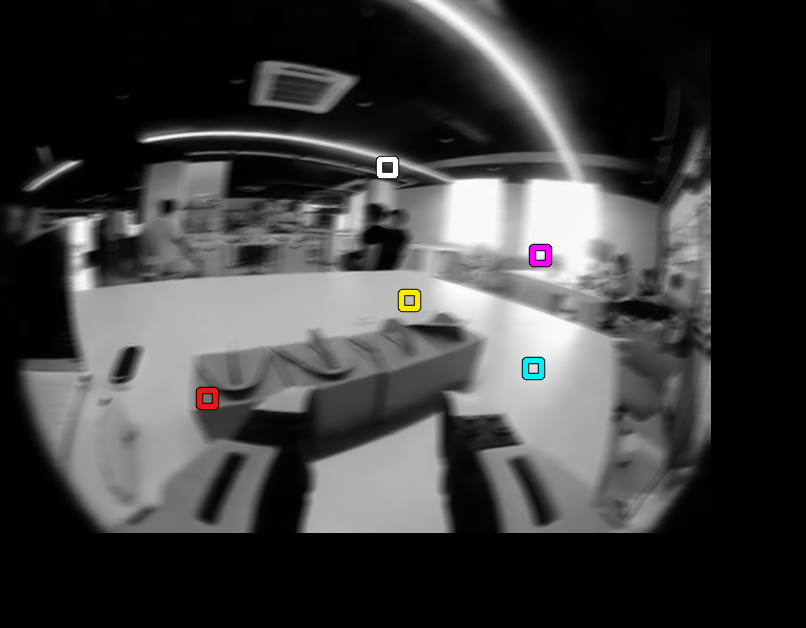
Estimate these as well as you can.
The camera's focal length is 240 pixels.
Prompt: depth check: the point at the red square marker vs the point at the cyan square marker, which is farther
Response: The point at the cyan square marker is the more distant one.

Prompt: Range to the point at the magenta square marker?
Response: Close to 3.627 m.

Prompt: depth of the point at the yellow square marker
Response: 0.786 m, roughly.

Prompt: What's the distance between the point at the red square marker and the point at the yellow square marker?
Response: Estimated: 0.694 m.

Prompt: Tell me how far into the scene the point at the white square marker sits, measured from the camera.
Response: Around 4.973 m.

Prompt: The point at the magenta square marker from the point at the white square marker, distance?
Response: That's roughly 3.844 m.

